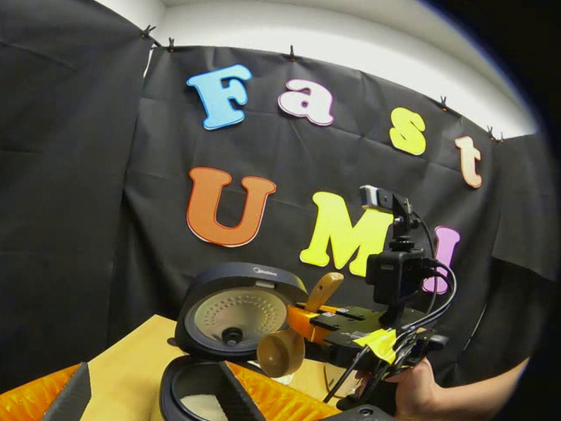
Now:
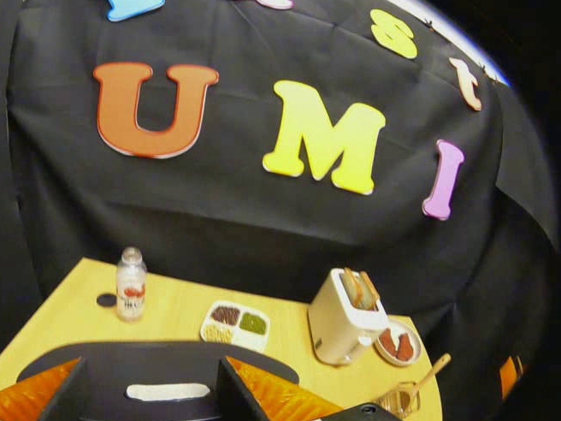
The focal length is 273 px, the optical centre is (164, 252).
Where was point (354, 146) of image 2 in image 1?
[367, 242]
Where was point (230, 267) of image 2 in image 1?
hidden
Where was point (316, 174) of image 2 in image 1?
[338, 265]
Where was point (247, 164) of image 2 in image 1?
[289, 257]
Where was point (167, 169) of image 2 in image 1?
[231, 256]
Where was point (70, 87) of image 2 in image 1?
[171, 181]
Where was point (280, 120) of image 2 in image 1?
[315, 223]
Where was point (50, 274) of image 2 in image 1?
[117, 326]
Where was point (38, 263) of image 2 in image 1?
[112, 315]
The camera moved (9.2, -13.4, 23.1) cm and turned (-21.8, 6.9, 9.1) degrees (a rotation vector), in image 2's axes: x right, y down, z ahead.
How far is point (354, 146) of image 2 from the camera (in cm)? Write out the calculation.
In image 1: (367, 242)
Lens distortion: too large to triangulate
Depth by eye: about 54.9 cm
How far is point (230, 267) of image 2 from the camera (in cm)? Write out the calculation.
In image 1: hidden, so can't triangulate
Depth by eye: about 77.9 cm
